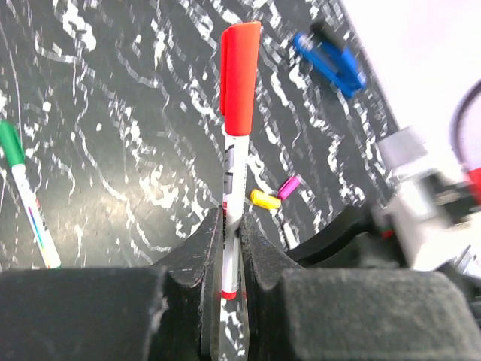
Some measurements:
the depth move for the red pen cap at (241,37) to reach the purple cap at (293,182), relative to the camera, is farther
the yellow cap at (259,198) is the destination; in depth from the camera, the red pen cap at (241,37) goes farther
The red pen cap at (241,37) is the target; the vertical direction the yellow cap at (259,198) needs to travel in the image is up.
